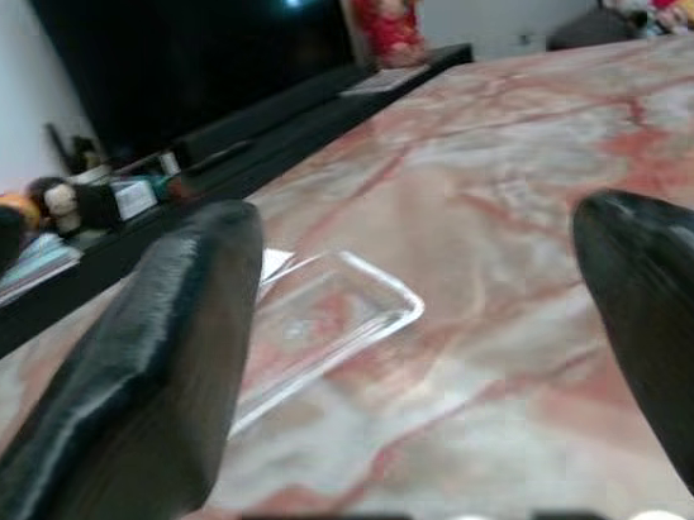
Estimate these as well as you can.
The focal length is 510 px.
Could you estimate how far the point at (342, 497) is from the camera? Its depth is about 211 mm.
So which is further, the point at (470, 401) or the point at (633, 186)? It would be the point at (633, 186).
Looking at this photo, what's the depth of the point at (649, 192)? Roughly 348 mm.
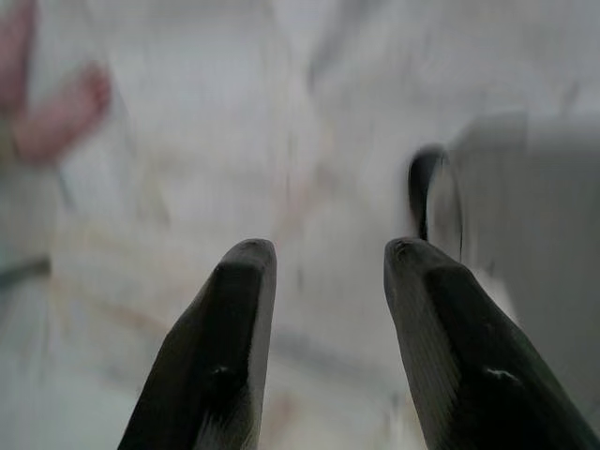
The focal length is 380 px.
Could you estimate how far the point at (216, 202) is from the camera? Its depth is about 675 mm.
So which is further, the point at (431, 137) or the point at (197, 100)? It would be the point at (197, 100).
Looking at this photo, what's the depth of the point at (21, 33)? Roughly 798 mm.
